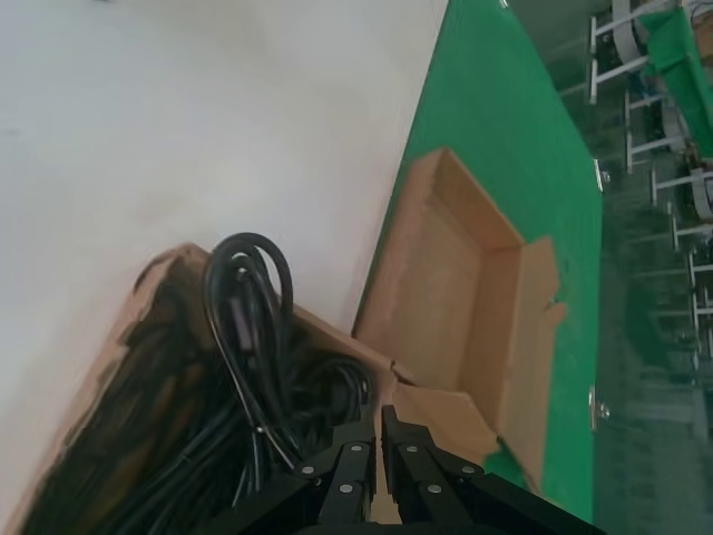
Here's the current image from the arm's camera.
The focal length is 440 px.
### Tell me how far into the scene the spot at 343,173 sits, measured from the camera.
(1) 270 mm
(2) 406 mm
(3) 179 mm
(4) 119 mm
2

### Work out how far the spot at 614,341 is from the camera's viewpoint.
(1) 3523 mm
(2) 1674 mm
1

### Depth-wise, which is further back, the spot at 25,214 or the spot at 456,291?
(1) the spot at 456,291
(2) the spot at 25,214
1

### Nearer to camera: the spot at 675,417, or the spot at 623,499?
(1) the spot at 675,417
(2) the spot at 623,499
2

